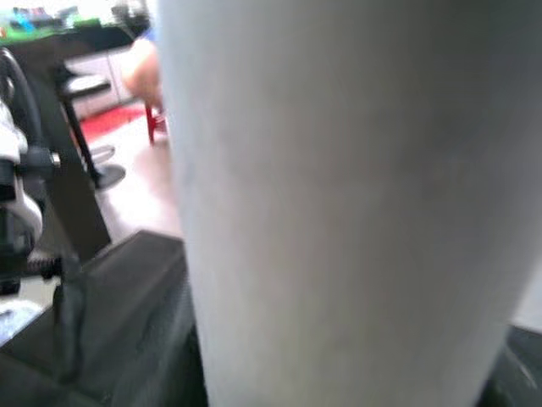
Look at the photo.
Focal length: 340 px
- estimated depth of pixel column 463, row 284: 52 millimeters
- sensor-to-pixel column 229, row 17 distance: 42 millimeters
- pixel column 427, row 337 depth estimate: 55 millimeters
- pixel column 81, row 278 vs pixel column 365, row 198 farther: pixel column 81, row 278
